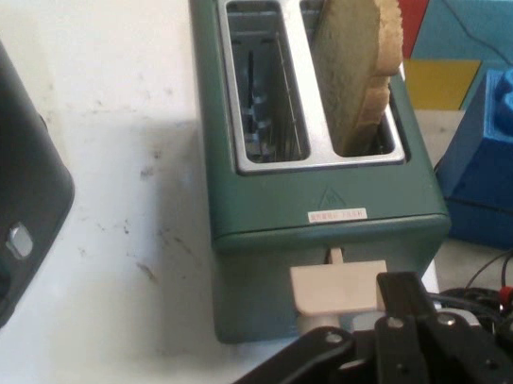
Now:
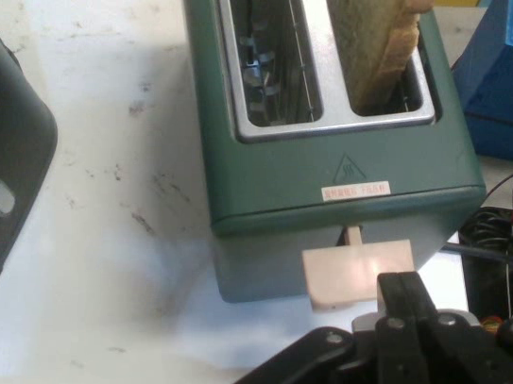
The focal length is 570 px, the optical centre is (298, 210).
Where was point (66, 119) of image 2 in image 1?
[83, 180]
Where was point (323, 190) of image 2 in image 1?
[309, 213]
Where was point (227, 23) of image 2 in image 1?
[231, 84]
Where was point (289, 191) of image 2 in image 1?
[280, 214]
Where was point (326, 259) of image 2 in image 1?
[312, 275]
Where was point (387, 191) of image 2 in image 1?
[365, 216]
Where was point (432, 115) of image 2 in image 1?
[402, 157]
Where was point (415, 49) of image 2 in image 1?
[387, 106]
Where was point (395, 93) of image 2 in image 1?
[373, 145]
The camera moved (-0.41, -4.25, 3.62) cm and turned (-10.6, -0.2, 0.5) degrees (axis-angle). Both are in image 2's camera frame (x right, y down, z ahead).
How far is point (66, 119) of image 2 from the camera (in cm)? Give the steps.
In image 1: (83, 180)
Lens distortion: small
Corrected for the turn = (83, 180) rotated by (10.6, 0.2, -0.5) degrees = (79, 74)
Disparity in y = 74 - 119 = -45 px
Pixels from centre = 74 - 210 = -136 px
Depth = (focal length * move down - pixels from centre * move ahead) / disparity = (570 * (-4.25) - (-136) * 3.62) / (-45) = (-2422.5 - (-492.32)) / (-45) = -1930.18 / (-45) = 42.9 cm
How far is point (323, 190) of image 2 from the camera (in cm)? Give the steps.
In image 1: (309, 213)
Lens distortion: small
Corrected for the turn = (309, 213) rotated by (10.6, 0.2, -0.5) degrees = (311, 106)
Disparity in y = 106 - 190 = -84 px
Pixels from centre = 106 - 210 = -104 px
Depth = (focal length * move down - pixels from centre * move ahead) / disparity = (570 * (-4.25) - (-104) * 3.62) / (-84) = (-2422.5 - (-376.48)) / (-84) = -2046.02 / (-84) = 24.4 cm
